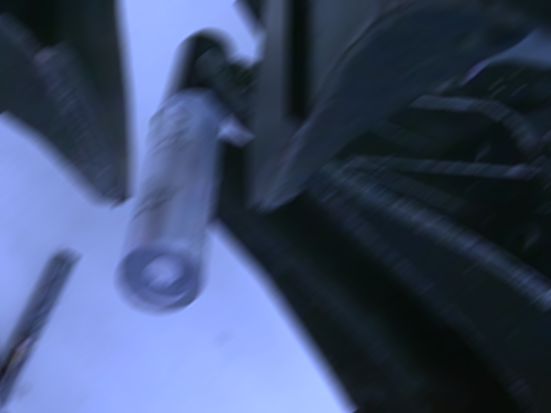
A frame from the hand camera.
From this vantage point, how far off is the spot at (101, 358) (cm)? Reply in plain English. It's roughly 39.4 cm from the lens.
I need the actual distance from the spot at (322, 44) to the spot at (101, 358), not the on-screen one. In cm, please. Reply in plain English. It comes to 33.6 cm.
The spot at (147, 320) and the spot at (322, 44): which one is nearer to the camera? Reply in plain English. The spot at (322, 44) is closer to the camera.
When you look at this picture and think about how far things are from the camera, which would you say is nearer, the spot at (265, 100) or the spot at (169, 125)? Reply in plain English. The spot at (265, 100), I think.
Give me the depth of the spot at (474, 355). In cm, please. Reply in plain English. That's 18.3 cm.
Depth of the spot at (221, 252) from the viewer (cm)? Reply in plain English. About 45.0 cm.
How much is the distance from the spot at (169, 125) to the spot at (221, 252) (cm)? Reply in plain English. Approximately 29.1 cm.
